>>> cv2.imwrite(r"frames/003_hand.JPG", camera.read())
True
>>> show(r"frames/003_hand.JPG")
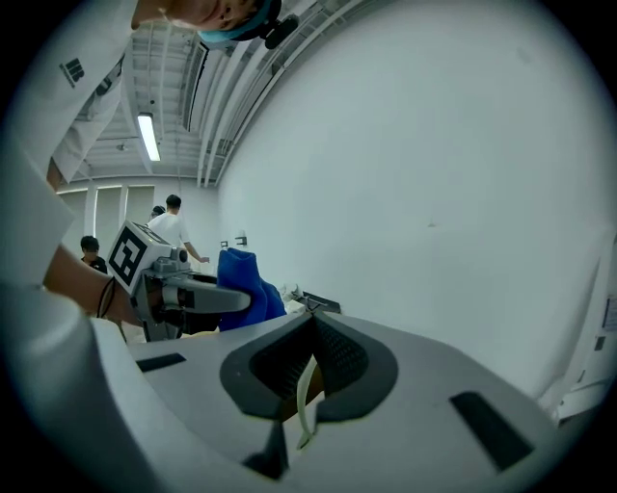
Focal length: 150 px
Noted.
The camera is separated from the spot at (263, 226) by 126 centimeters.
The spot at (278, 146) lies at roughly 102 centimeters from the camera.
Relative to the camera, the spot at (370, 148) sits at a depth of 51 centimeters.
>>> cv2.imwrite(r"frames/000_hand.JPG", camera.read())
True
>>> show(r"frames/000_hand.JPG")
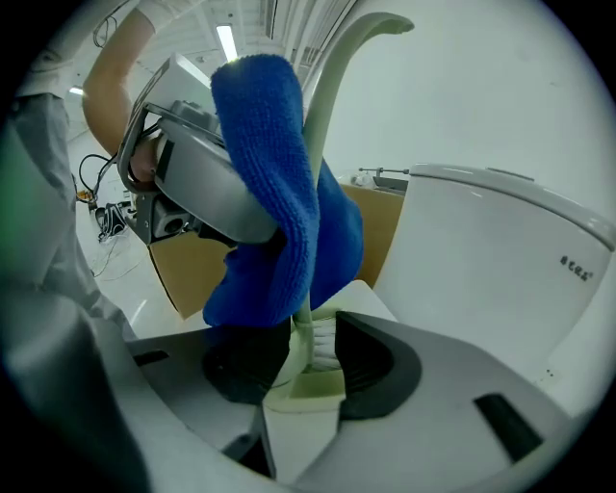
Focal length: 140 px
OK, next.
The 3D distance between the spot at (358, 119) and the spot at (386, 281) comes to 97 centimeters.
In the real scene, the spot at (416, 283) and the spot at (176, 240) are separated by 54 centimeters, point to point.
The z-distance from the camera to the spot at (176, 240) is 29 centimeters.
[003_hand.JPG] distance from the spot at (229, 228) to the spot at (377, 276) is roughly 241 centimeters
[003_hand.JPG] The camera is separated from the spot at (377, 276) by 53 centimeters.
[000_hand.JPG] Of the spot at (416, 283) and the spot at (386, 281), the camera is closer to the spot at (416, 283).
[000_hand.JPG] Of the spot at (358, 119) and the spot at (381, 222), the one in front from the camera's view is the spot at (381, 222).
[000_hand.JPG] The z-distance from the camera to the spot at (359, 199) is 36 centimeters.
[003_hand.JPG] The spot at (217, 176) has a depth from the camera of 312 centimeters.
